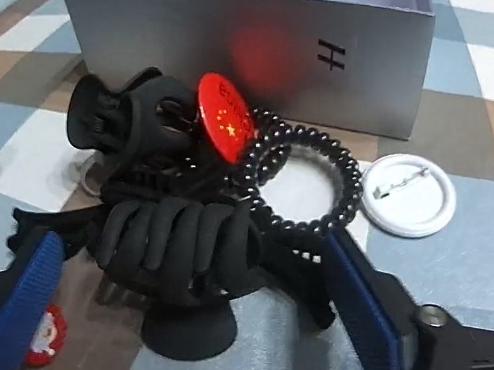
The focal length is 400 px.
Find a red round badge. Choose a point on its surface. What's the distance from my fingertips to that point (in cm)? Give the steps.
Where the fingertips would meet: at (196, 235), depth ≈ 12.9 cm
Red round badge: at (227, 127), depth ≈ 16.1 cm
Forward = object depth − fingertip depth = 16.1 − 12.9 = 3.2 cm
Right of the fingertips ≈ 1.2 cm
Down from the fingertips ≈ -3.6 cm
Total distance = √(forward² + right² + down²) = √(3.2² + 1.2² + (-3.6)²) = 5.0 cm
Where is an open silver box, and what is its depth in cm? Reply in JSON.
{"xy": [248, 51], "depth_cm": 17.7}
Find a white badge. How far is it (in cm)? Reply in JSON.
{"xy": [411, 194], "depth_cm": 14.4}
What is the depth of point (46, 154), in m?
0.20
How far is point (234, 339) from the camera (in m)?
0.12
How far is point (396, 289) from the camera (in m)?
0.08
